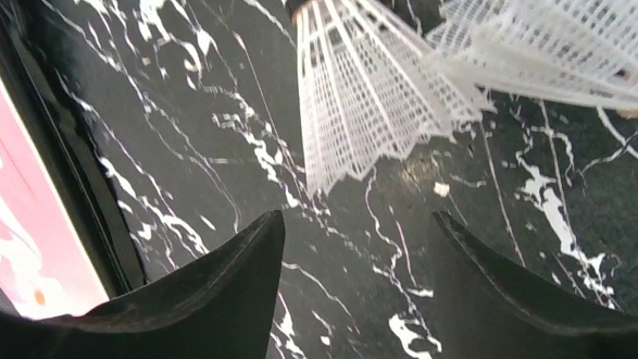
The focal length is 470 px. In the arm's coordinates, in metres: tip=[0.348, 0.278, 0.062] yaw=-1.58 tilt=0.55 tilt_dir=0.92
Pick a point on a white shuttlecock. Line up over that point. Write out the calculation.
White shuttlecock: at (568, 29)
Spot straight below the gripper: (409, 158)
Gap right in the image ≈ 0.048 m
Gap up in the image ≈ 0.068 m
Image right, in the arm's axes = (cos(yaw), sin(yaw)) = (cos(-1.58), sin(-1.58)) = (-0.009, -1.000)
Image up, in the arm's axes = (-sin(yaw), cos(yaw)) = (1.000, -0.009)
Move = gap right × image right + gap up × image up = 0.048 × (-0.009, -1.000) + 0.068 × (1.000, -0.009) = (0.068, -0.049) m
New position = tip + move = (0.348, 0.278) + (0.068, -0.049) = (0.416, 0.229) m
Distance to move = √(0.068² + (-0.049)²) = 0.084 m
Lined up before the move (within 0.02 m)? 0.084 ≥ 0.02, so no
